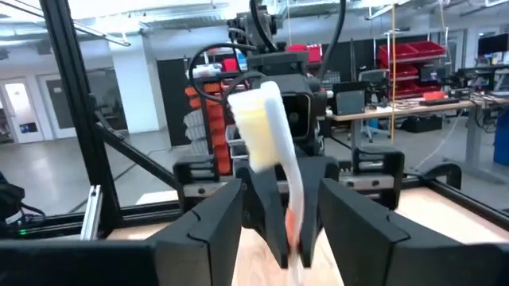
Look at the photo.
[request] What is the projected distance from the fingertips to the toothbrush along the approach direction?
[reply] about 15 millimetres
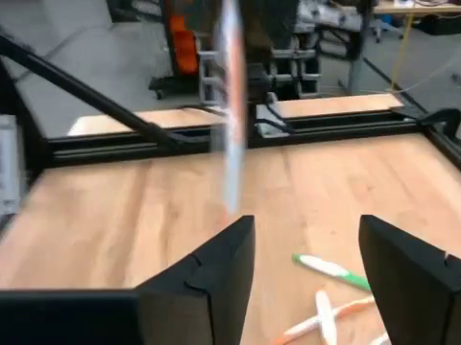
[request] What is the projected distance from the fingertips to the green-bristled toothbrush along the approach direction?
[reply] about 223 millimetres
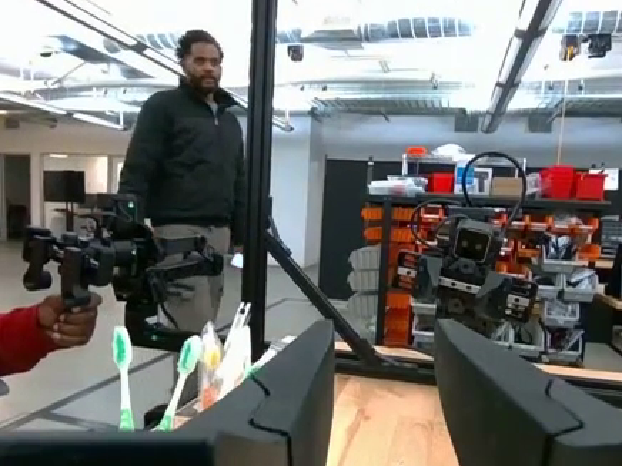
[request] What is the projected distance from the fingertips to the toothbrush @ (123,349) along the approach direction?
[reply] about 223 millimetres
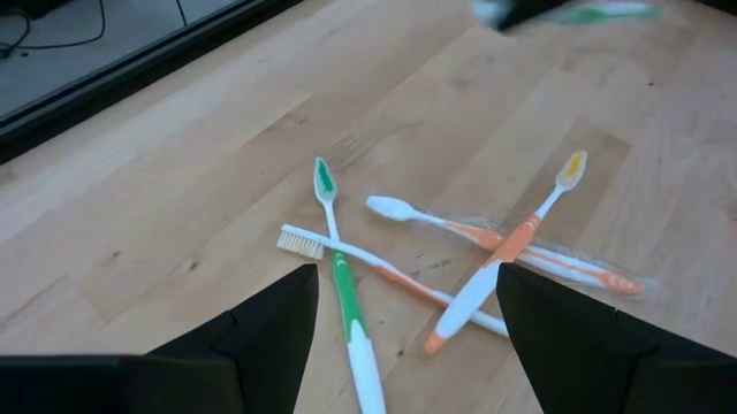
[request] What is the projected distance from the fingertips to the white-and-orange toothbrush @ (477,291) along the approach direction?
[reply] about 96 millimetres
